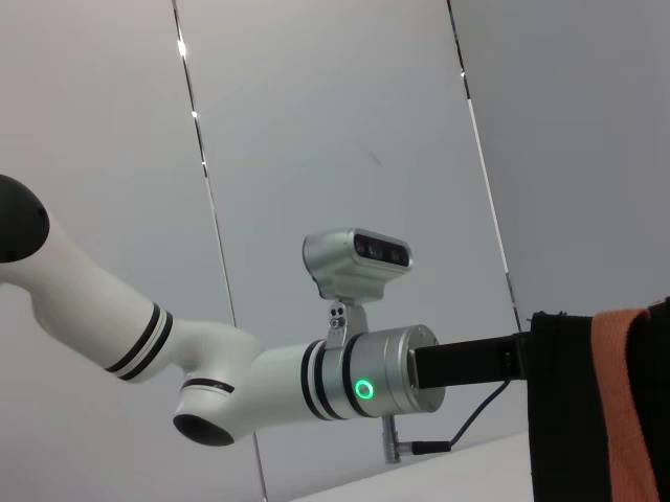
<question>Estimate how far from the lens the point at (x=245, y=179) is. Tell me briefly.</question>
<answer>Approximately 859 mm.</answer>
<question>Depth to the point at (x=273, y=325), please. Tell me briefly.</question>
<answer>Close to 843 mm.</answer>
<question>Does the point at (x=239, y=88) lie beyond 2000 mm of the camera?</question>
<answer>nope</answer>
